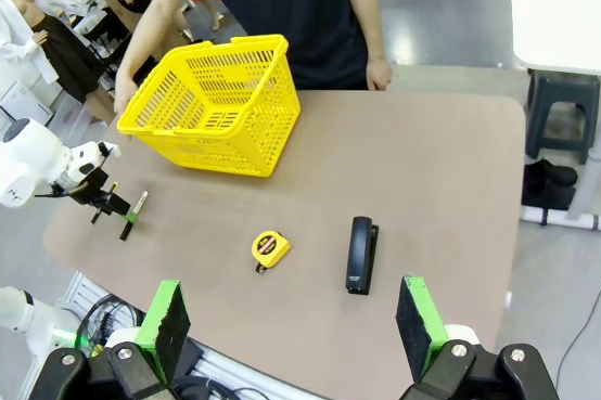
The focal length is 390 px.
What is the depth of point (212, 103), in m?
1.002
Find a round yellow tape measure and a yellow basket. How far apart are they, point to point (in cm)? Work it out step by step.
Round yellow tape measure: at (270, 246), depth ≈ 67.8 cm
Yellow basket: at (217, 108), depth ≈ 100.1 cm
Gap across the image ≈ 32.5 cm
Depth gap = 100.1 − 67.8 = 32.3 cm
Distance = √(gap across the image² + depth gap²) = √(32.5² + 32.3²) = 45.8 cm
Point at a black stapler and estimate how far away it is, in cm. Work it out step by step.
Position in the image: (365, 233)
Opposite edges: (357, 293), (366, 217)
Apparent size = √((366 − 357)² + (293 − 217)²) = 77 px
True size ≈ 11.6 cm
Distance = focal length × true size ÷ apparent size = 390 × 11.6 ÷ 77 = 58.8 cm
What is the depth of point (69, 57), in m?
2.083
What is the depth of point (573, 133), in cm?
140.7
